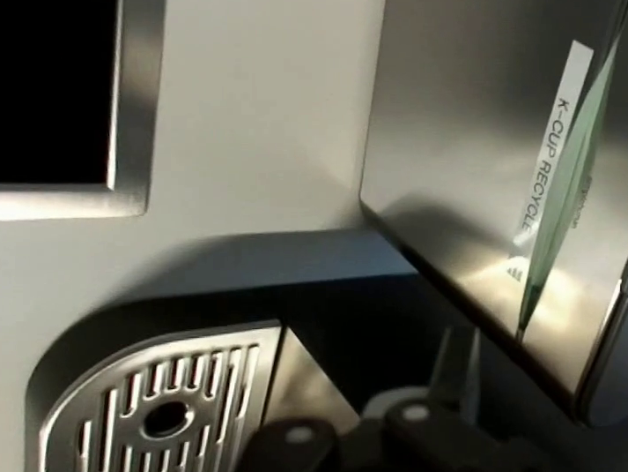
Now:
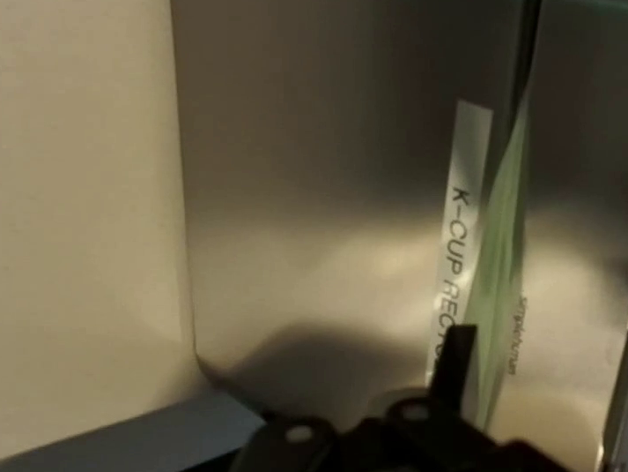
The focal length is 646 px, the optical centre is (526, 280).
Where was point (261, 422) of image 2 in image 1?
[389, 261]
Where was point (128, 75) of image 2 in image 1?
out of view
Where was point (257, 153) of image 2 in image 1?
[431, 56]
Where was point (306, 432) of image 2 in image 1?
on the gripper
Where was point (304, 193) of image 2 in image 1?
[458, 90]
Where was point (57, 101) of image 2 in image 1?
[311, 0]
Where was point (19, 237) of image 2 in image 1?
[272, 88]
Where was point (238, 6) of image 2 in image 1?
out of view
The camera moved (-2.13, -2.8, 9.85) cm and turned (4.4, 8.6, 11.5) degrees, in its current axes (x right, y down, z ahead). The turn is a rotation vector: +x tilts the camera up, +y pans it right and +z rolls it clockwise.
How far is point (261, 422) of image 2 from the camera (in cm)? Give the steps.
Match in image 1: (389, 261)
Lens distortion: small
Without the rotation = (389, 261) rotated by (-4.4, -8.6, -11.5) degrees = (288, 350)
Disparity in y = 350 − 422 = -72 px
Pixels from centre = 350 − 280 = 70 px
Depth = (focal length × move down − pixels from centre × move ahead) ÷ disparity = (646 × (-2.8) − 70 × 9.85) ÷ (-72) = (-1808.8 − 689.5) ÷ (-72) = -2498.3 ÷ (-72) = 34.7 cm
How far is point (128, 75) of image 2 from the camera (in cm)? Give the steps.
Match in image 1: out of view, so can't triangulate
Estimated depth ≈ 24.9 cm
